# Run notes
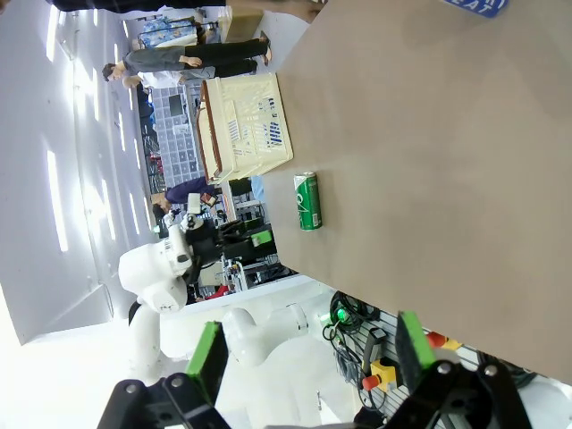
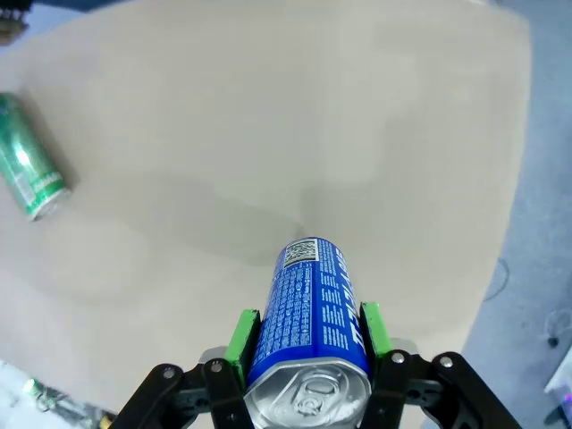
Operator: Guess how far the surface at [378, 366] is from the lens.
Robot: 95 mm
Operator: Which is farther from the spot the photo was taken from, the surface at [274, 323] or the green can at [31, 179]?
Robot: the green can at [31, 179]
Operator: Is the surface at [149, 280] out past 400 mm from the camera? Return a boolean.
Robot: false
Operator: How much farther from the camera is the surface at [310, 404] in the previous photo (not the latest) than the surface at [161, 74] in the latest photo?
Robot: 1831 mm
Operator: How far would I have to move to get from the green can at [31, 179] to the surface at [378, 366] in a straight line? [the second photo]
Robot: 304 mm
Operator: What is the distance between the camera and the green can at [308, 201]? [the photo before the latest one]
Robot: 723 mm
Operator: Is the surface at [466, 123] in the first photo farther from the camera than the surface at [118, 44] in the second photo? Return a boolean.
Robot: true
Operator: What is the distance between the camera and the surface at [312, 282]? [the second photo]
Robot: 131 mm
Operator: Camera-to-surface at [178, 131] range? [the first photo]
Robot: 5768 mm
